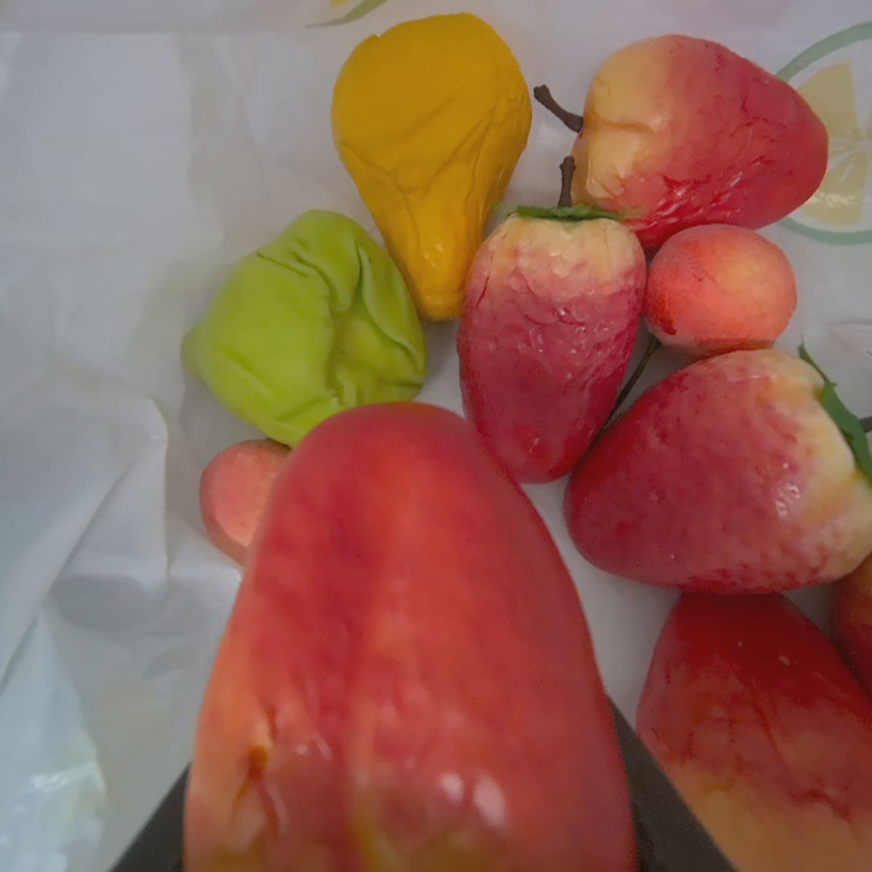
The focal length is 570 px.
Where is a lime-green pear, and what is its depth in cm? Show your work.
Location: (305, 327)
Endpoints: (239, 418), (393, 263)
Span in the image = √((393 − 239)² + (418 − 263)²) = 218 px
Real span ≈ 6.2 cm
Depth = focal length × real span / span in the image = 570 × 6.2 / 218 = 16.2 cm
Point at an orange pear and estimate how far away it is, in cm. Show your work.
Location: (430, 142)
Endpoints: (364, 202), (531, 117)
Span in the image = √((531 − 364)² + (202 − 117)²) = 187 px
Real span ≈ 5.5 cm
Depth = focal length × real span / span in the image = 570 × 5.5 / 187 = 16.8 cm
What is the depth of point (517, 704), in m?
0.063
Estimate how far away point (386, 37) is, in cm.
17.8
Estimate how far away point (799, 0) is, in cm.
21.0
